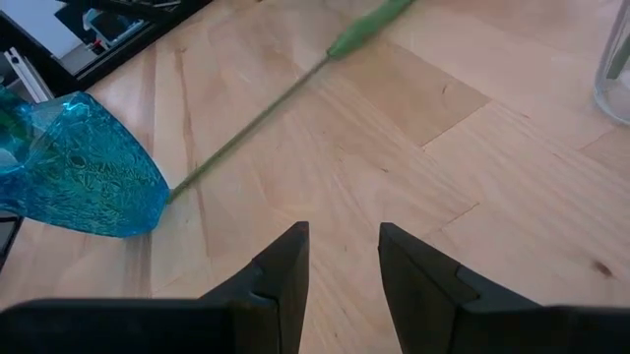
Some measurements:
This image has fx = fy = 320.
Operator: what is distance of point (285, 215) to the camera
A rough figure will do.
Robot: 189 mm.
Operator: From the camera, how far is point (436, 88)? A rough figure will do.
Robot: 198 mm.
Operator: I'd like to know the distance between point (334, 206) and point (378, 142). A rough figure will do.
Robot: 49 mm.
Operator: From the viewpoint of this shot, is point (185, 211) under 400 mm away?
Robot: Yes.
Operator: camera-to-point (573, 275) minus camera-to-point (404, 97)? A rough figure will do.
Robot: -93 mm.
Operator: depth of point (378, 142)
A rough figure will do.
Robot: 192 mm.
